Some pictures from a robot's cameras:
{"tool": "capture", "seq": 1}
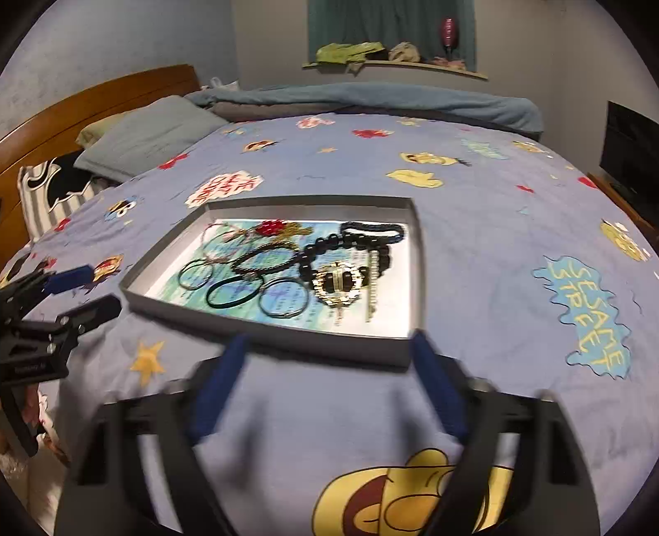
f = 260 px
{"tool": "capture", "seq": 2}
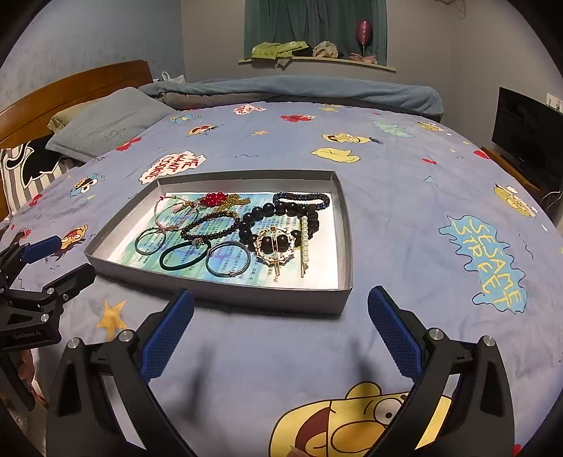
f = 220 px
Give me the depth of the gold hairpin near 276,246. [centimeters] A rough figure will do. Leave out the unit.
22

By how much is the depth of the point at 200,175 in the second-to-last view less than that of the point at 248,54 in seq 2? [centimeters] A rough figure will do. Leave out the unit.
112

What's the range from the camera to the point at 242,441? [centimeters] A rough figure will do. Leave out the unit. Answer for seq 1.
13

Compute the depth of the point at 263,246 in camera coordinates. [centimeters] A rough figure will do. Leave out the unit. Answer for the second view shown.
21

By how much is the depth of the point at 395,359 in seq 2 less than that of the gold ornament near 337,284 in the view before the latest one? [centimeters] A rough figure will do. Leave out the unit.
15

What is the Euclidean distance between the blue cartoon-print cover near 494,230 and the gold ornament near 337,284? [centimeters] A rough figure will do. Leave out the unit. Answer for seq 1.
21

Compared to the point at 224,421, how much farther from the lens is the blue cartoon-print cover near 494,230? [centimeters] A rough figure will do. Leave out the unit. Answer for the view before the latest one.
13

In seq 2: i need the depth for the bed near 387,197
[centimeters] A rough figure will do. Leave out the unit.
28

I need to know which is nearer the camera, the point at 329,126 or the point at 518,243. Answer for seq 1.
point at 518,243

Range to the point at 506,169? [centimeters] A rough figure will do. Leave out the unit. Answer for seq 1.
44

